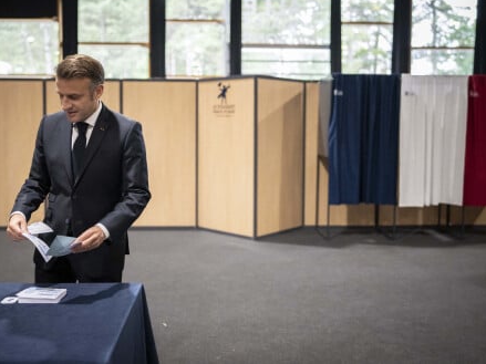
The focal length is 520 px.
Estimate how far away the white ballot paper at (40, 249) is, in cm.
169.9
